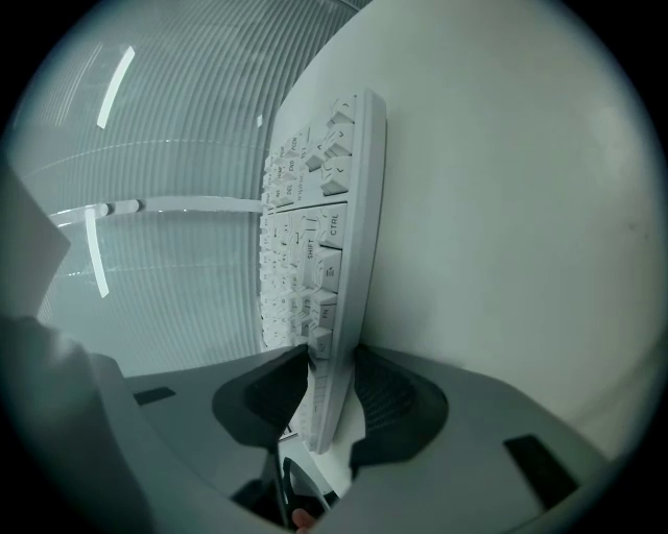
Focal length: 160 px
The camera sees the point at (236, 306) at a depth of 40.7 centimeters.
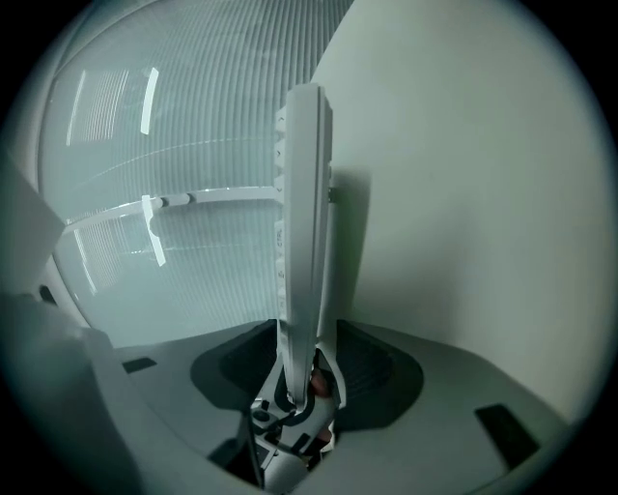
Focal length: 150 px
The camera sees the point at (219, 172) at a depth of 34.3 centimeters.
